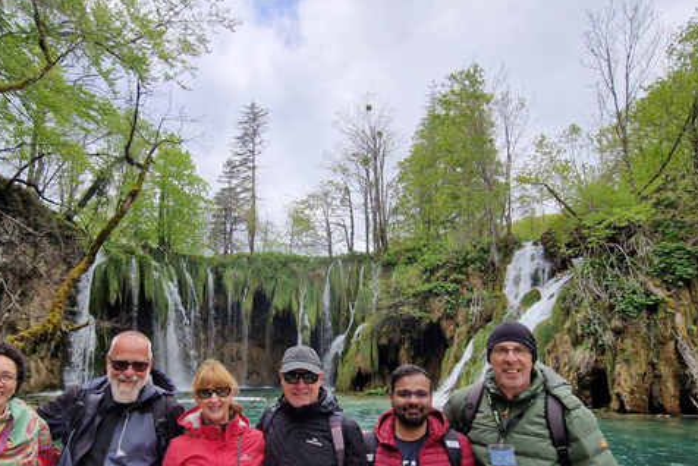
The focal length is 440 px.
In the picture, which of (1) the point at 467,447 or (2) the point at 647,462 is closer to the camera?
(1) the point at 467,447

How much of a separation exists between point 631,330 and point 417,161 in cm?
1361

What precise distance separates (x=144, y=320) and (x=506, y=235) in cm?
1624

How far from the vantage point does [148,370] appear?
2239 millimetres

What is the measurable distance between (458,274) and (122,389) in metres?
17.6

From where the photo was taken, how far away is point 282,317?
74.7 ft

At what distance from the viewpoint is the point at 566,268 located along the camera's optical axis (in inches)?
638

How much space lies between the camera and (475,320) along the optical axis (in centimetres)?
1666

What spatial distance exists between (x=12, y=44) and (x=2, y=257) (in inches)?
245

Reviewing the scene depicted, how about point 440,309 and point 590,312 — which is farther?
point 440,309

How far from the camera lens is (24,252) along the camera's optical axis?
12938 millimetres

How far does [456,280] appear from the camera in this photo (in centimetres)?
1879

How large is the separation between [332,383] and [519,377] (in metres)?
18.6

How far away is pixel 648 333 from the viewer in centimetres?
1276

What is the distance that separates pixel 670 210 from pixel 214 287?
18108mm

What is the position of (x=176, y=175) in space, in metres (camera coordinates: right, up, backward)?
(-7.66, 2.47, -18.64)

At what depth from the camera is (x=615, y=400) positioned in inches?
501

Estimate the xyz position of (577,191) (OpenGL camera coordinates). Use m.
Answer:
(7.60, 1.28, -16.74)

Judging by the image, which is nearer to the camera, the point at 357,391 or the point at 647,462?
the point at 647,462

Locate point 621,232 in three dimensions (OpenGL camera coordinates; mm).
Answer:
(8116, -127, -14981)

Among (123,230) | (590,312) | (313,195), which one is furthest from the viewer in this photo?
(313,195)

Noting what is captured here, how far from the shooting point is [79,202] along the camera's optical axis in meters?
13.3

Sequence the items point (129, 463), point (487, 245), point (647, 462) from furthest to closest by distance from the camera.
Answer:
point (487, 245)
point (647, 462)
point (129, 463)
